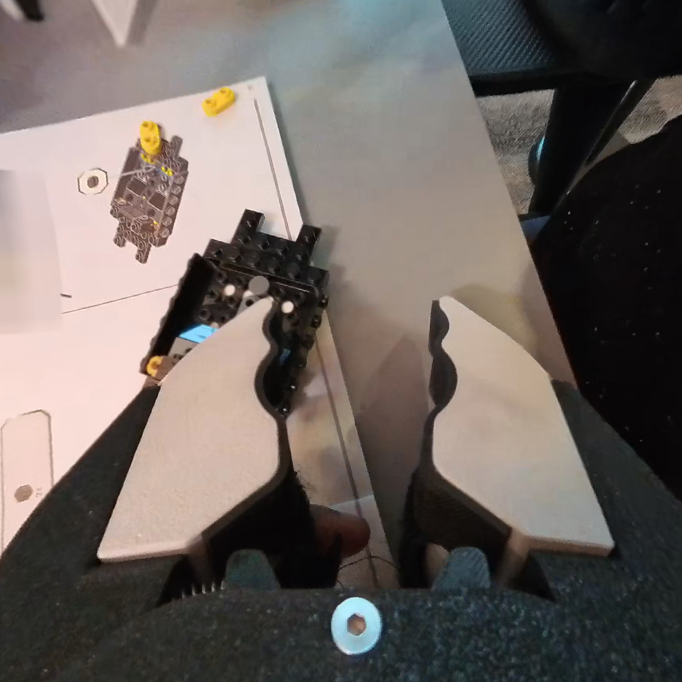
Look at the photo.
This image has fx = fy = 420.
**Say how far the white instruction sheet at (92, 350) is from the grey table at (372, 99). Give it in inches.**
approx. 6.4 inches

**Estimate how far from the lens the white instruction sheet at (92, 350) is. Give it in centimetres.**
approx. 16.7 centimetres

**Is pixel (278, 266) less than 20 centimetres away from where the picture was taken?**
yes

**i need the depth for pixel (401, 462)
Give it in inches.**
approx. 5.9 inches

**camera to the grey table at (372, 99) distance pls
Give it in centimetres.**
approx. 19.3 centimetres

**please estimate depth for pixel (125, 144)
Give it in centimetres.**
approx. 19.3 centimetres

